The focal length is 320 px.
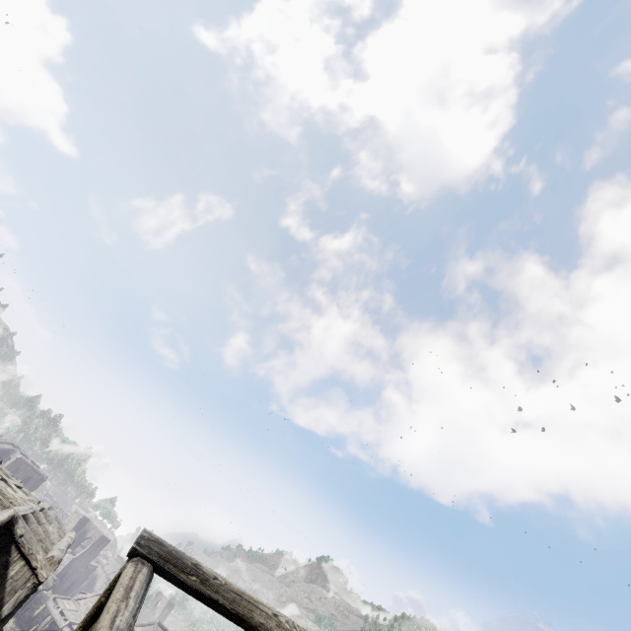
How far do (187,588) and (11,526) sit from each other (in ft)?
32.1

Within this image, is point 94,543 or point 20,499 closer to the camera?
point 20,499

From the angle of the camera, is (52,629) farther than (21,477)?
No

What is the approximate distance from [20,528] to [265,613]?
34.6 feet

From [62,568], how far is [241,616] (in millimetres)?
65204

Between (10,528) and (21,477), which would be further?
(21,477)

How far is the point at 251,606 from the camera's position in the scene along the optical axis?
18.2ft

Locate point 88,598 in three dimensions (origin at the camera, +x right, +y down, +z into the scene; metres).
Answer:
(-25.64, 31.98, 35.59)

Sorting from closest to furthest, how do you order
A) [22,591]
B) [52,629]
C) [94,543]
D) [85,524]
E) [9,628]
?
[22,591] < [9,628] < [52,629] < [94,543] < [85,524]

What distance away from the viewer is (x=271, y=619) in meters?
5.55

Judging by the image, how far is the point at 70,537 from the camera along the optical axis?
15.4 metres

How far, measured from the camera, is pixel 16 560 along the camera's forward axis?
10289 mm

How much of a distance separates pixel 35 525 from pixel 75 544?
60.4 meters

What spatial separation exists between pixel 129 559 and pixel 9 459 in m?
57.4

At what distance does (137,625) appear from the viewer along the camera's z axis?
4003cm

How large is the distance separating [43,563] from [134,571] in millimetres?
9412

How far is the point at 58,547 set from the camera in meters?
12.3

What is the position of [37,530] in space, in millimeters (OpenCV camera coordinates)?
(-10804, 8386, 12281)

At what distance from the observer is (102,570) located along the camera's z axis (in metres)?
70.2

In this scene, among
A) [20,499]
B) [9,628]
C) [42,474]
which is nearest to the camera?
[20,499]

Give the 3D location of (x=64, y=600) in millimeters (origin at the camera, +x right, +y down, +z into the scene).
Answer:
(-27687, 31494, 34812)

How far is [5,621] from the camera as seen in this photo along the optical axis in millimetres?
9641

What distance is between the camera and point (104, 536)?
53.2 m
